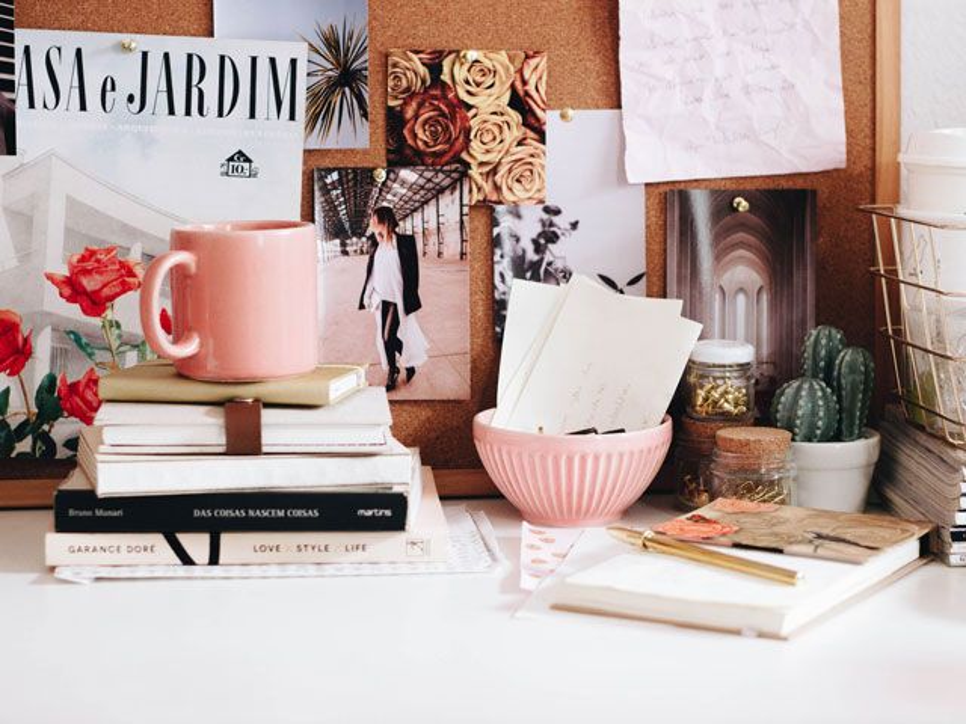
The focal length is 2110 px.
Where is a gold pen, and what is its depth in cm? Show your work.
Pixel: (702, 555)
Edges: (607, 530), (800, 579)
Apparent size = √((800 - 607)² + (579 - 530)²) = 199 px
Physical size ≈ 11.8 cm
Distance = focal length · physical size / apparent size = 2110 · 11.8 / 199 = 125.1 cm
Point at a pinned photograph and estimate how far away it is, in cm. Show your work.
Pixel: (396, 278)
Edges: (378, 169), (417, 398)
Apparent size = √((417 - 378)² + (398 - 169)²) = 232 px
Physical size ≈ 15.8 cm
Distance = focal length · physical size / apparent size = 2110 · 15.8 / 232 = 143.7 cm
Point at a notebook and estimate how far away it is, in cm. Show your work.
Pixel: (711, 585)
Edges: (533, 595), (926, 561)
Apparent size = √((926 - 533)² + (595 - 561)²) = 394 px
Physical size ≈ 22.5 cm
Distance = focal length · physical size / apparent size = 2110 · 22.5 / 394 = 120.5 cm
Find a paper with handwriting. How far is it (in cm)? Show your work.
Pixel: (596, 362)
Edges: (498, 400), (699, 325)
Apparent size = √((699 - 498)² + (400 - 325)²) = 215 px
Physical size ≈ 14.3 cm
Distance = focal length · physical size / apparent size = 2110 · 14.3 / 215 = 140.3 cm
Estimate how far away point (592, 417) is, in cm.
140.1
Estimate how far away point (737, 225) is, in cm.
145.6
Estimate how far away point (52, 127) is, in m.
1.400
